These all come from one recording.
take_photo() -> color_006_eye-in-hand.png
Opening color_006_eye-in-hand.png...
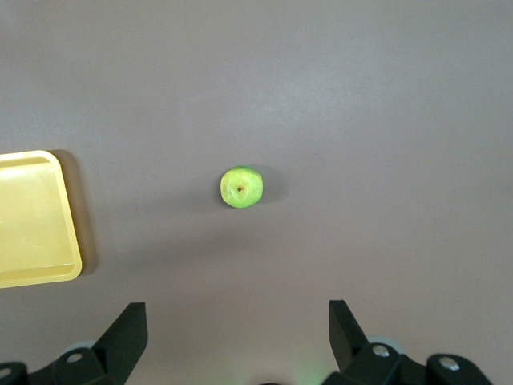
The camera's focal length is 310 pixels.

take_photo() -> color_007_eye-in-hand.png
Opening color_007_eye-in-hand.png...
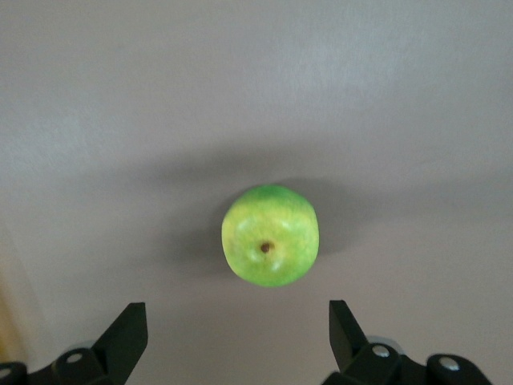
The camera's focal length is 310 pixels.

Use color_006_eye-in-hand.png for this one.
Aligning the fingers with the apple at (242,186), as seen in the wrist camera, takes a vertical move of one inch up.
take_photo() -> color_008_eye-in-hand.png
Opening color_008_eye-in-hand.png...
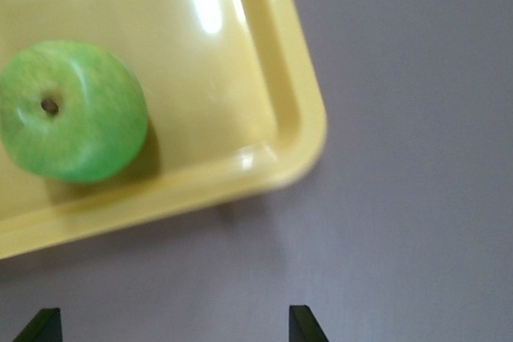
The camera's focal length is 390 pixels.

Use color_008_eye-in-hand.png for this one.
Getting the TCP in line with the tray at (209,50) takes one inch to the right and five inches up.
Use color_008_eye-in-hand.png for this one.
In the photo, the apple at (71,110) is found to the left of the gripper.
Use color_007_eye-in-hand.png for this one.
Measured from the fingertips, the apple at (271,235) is three inches away.
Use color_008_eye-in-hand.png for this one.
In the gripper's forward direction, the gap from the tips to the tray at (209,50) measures four inches.
